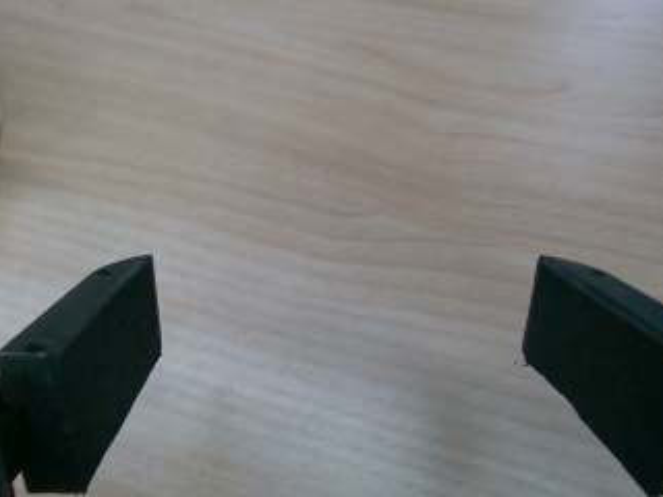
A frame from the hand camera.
The camera sees the spot at (233, 433) at a depth of 12.1 centimetres.
Depth-wise, of the spot at (521, 129) and the spot at (378, 367), the nearer is the spot at (378, 367).
Checking the spot at (550, 334) against the spot at (655, 106), the farther from the camera turns out to be the spot at (655, 106).
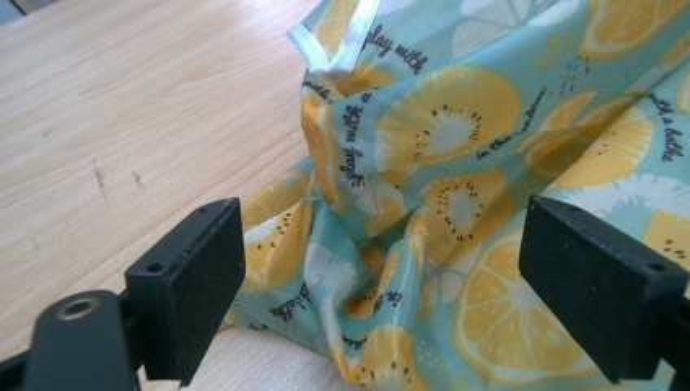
The camera sees the spot at (122, 233) at a depth of 19.6 centimetres.
Depth-wise, of the spot at (82, 251) and the spot at (280, 349), the nearer is the spot at (280, 349).
Checking the spot at (145, 153) against the spot at (313, 307), the farther from the camera turns out to be the spot at (145, 153).
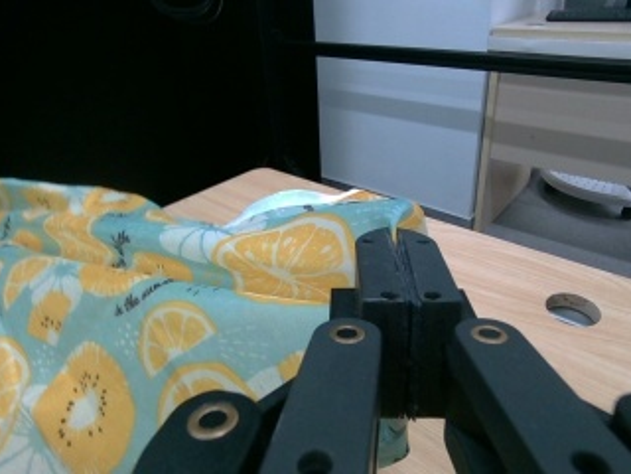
The camera sees the spot at (180, 162) at a depth of 130.4 centimetres.
Depth-wise, of the spot at (486, 170) and the spot at (535, 79), the nearer is the spot at (535, 79).
Checking the spot at (614, 299) against the spot at (186, 190), the farther from the camera turns out to be the spot at (186, 190).
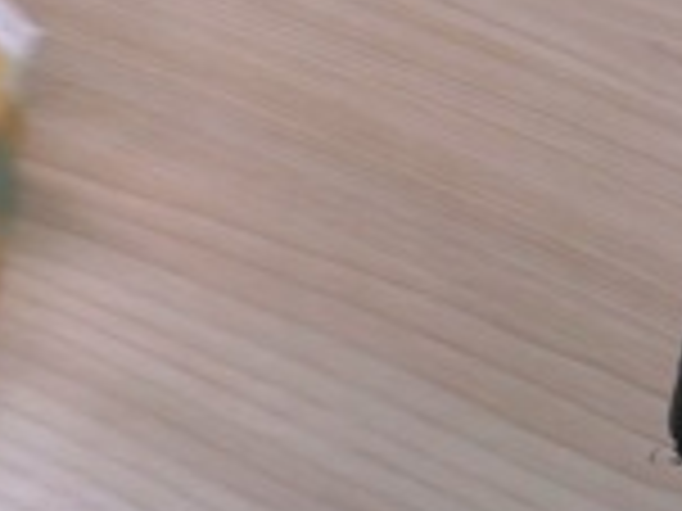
The camera sees the spot at (83, 137) at a depth of 21.5 centimetres.
Depth-wise, of the spot at (530, 79) and the spot at (151, 508), the nearer is the spot at (151, 508).
Checking the spot at (508, 368) against the spot at (350, 33), the farther from the camera turns out to be the spot at (350, 33).
